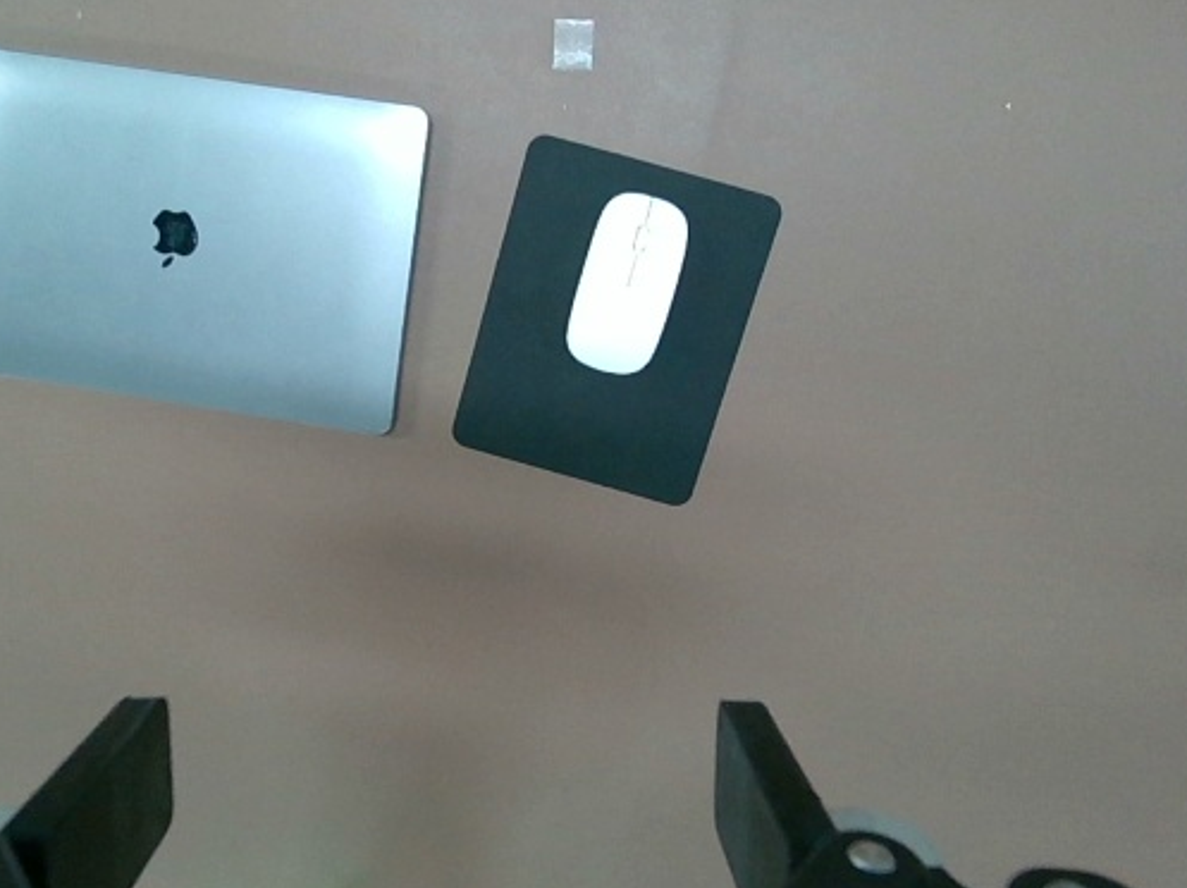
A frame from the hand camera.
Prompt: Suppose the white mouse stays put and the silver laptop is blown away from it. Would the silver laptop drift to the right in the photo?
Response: No.

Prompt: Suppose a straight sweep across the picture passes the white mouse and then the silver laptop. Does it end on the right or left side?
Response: Left.

